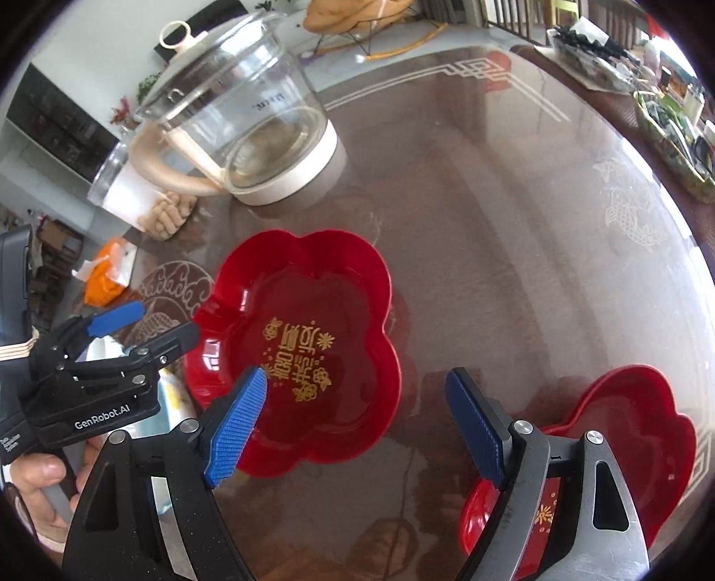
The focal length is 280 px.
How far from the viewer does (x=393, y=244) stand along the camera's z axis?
0.714 ft

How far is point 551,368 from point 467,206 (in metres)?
0.142

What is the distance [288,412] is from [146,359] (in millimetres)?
111

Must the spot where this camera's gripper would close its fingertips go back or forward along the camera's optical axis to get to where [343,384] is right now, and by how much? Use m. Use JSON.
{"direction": "forward", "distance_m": 0.056}

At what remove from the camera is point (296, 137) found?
0.790 ft

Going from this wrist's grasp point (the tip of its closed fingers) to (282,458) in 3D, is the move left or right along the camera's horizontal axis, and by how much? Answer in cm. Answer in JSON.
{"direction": "left", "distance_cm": 4.9}

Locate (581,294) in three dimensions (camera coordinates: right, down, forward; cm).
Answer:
(16.7, -0.1, 15.2)

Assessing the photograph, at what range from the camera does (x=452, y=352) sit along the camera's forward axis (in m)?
0.176

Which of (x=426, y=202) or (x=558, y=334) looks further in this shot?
(x=426, y=202)

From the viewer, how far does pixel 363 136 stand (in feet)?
0.898

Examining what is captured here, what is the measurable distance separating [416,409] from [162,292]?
1.131ft

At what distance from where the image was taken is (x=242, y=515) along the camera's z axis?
180 mm

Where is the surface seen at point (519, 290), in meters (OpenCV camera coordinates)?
(0.118, -0.004, 0.172)

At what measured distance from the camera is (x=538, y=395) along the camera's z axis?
145 mm

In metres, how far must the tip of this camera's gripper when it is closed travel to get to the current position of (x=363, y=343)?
0.062

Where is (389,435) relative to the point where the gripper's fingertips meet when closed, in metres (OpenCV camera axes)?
(0.024, 0.059, 0.042)

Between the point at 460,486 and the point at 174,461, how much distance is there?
0.558 feet

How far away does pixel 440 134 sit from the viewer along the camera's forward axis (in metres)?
0.241

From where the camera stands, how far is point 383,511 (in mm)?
151

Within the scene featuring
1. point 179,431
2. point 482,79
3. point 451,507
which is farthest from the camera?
point 482,79

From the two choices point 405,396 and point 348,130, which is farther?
point 348,130

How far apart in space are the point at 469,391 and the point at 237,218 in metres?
0.302

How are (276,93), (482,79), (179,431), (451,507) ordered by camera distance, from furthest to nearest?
1. (482,79)
2. (276,93)
3. (451,507)
4. (179,431)

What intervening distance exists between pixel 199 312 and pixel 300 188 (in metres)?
0.164

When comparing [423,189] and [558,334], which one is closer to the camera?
[558,334]

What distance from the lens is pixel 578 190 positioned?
172mm

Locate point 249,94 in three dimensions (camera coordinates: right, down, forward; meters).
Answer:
(-0.088, -0.170, 0.175)
